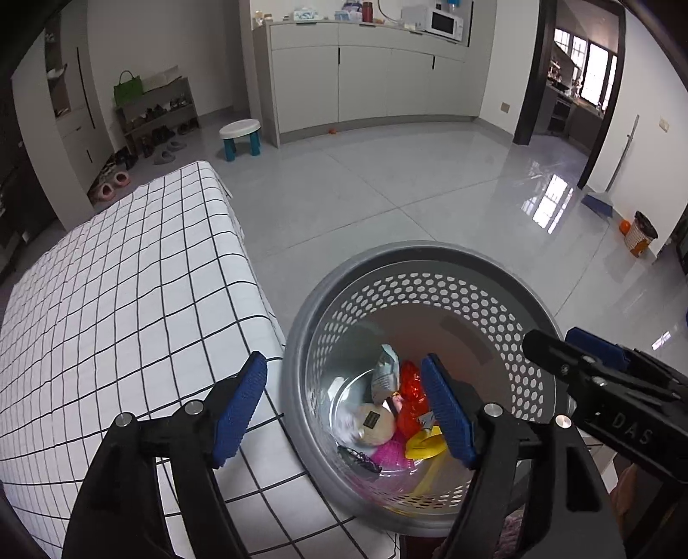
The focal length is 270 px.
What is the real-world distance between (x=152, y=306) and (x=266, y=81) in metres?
1.555

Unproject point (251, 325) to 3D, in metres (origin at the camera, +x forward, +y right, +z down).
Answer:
(0.223, -0.083, 0.033)

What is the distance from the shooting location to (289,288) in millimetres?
817

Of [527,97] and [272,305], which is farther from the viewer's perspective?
[527,97]

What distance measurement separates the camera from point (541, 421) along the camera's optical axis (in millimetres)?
175

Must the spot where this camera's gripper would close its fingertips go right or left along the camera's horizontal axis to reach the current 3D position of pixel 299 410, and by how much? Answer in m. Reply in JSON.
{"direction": "left", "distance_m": 0.029}

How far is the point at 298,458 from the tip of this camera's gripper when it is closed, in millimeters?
95

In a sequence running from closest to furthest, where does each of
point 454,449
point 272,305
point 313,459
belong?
point 454,449, point 313,459, point 272,305

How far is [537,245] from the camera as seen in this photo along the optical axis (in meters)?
0.965

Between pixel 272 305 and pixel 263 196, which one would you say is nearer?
pixel 272 305

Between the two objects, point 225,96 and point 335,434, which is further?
point 225,96

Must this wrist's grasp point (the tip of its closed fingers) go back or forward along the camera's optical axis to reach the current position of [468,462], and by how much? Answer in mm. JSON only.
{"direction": "back", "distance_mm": 73}

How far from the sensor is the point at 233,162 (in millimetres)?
1376

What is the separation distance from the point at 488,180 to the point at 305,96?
47.16 inches

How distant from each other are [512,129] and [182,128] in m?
3.252

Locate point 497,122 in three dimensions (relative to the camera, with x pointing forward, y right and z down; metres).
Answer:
(1.894, 1.511, -1.633)

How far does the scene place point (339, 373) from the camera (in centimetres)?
34.4

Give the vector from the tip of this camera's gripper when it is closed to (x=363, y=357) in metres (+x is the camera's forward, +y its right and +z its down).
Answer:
(0.241, 0.028, 0.065)

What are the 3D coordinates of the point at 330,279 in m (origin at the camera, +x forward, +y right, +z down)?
(0.222, -0.012, -0.007)

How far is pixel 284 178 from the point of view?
4.003 feet

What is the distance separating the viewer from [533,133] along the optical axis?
2266 mm

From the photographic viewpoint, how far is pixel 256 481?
0.144 metres

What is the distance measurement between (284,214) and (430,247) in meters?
0.896

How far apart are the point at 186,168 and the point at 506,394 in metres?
0.661

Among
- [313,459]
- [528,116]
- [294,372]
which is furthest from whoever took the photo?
[528,116]

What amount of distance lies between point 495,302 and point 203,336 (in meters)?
0.305

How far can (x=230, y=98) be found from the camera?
2.101 metres
